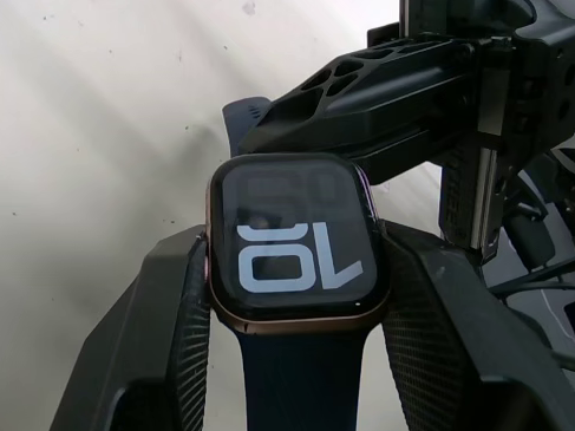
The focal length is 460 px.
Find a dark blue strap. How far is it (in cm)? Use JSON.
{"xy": [293, 405], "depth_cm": 8.8}
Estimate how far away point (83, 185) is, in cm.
17.3
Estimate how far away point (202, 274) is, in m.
0.09
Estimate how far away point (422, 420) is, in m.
0.07
